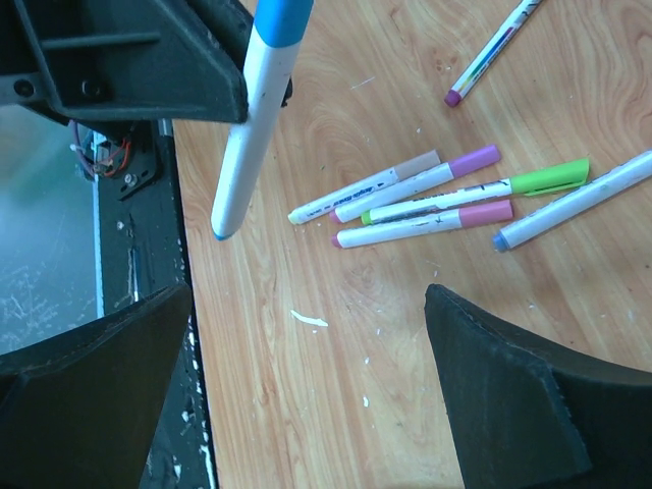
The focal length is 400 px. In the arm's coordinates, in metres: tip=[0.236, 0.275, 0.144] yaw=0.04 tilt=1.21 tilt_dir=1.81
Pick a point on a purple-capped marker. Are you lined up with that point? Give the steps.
Purple-capped marker: at (485, 157)
Spot straight below the gripper: (404, 323)
Error right in the image ≈ 0.062 m
Error up in the image ≈ 0.102 m
Image right, in the arm's axes = (cos(yaw), sin(yaw)) = (cos(0.04), sin(0.04)) = (0.999, 0.040)
Image up, in the arm's axes = (-sin(yaw), cos(yaw)) = (-0.040, 0.999)
Move = error right × image right + error up × image up = 0.062 × (0.999, 0.040) + 0.102 × (-0.040, 0.999) = (0.058, 0.104) m
Target = tip + move = (0.236, 0.275) + (0.058, 0.104) = (0.294, 0.379) m
Distance to move = √(0.058² + 0.104²) = 0.119 m
Lined up (within 0.02 m)? 0.119 ≥ 0.02, so no
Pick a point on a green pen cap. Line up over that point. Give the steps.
Green pen cap: at (566, 175)
Spot straight below the gripper: (404, 323)
Error right in the image ≈ 0.104 m
Error up in the image ≈ 0.079 m
Image right, in the arm's axes = (cos(yaw), sin(yaw)) = (cos(0.04), sin(0.04)) = (0.999, 0.040)
Image up, in the arm's axes = (-sin(yaw), cos(yaw)) = (-0.040, 0.999)
Move = error right × image right + error up × image up = 0.104 × (0.999, 0.040) + 0.079 × (-0.040, 0.999) = (0.101, 0.083) m
Target = tip + move = (0.236, 0.275) + (0.101, 0.083) = (0.337, 0.358) m
Distance to move = √(0.101² + 0.083²) = 0.131 m
Lined up before moving (within 0.02 m)? 0.131 ≥ 0.02, so no
